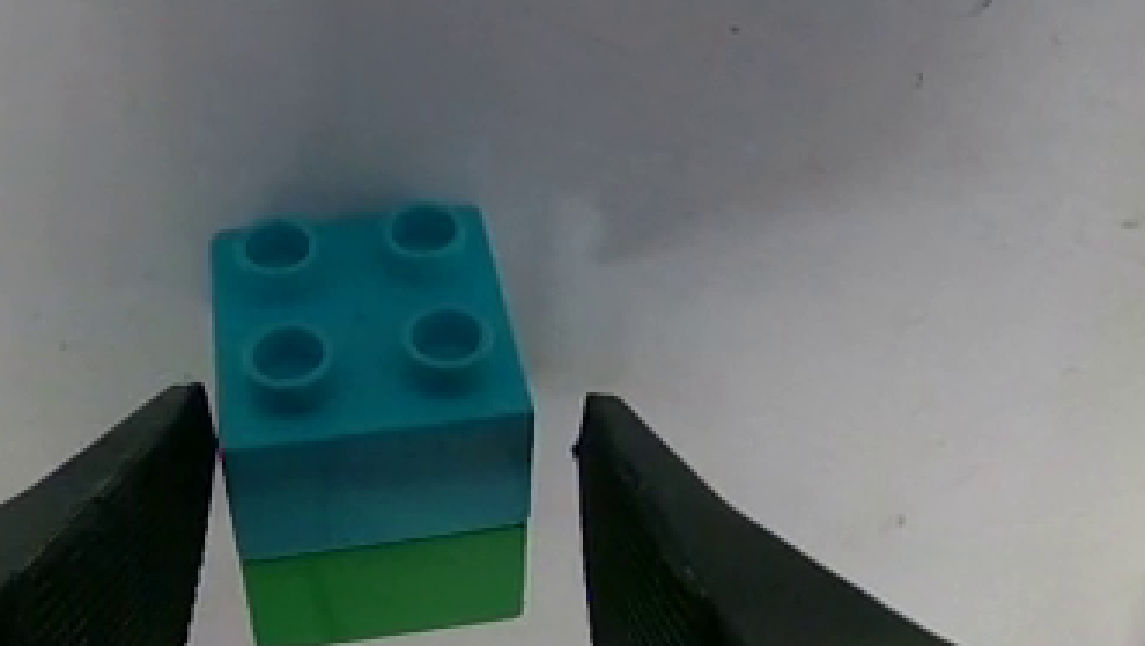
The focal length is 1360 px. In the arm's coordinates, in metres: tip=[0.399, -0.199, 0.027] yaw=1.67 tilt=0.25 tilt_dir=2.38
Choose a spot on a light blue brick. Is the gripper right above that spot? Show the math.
Light blue brick: pixel (372, 397)
Going straight down, the gripper lands at: (389, 409)
Offset right in the picture ≈ -0.003 m
Offset up in the picture ≈ 0.011 m
Picture right, in the arm's axes = (cos(yaw), sin(yaw)) = (cos(1.67), sin(1.67)) = (-0.099, 0.995)
Picture up, in the arm's axes = (-sin(yaw), cos(yaw)) = (-0.995, -0.099)
Move = offset right * picture right + offset up * picture up = -0.003 * (-0.099, 0.995) + 0.011 * (-0.995, -0.099) = (-0.011, -0.004) m
Target = tip + move = (0.399, -0.199) + (-0.011, -0.004) = (0.388, -0.203) m
Length of the move = sqrt((-0.011)^2 + (-0.004)^2) = 0.012 m
Lined up (within 0.02 m)? 0.012 < 0.02, so yes
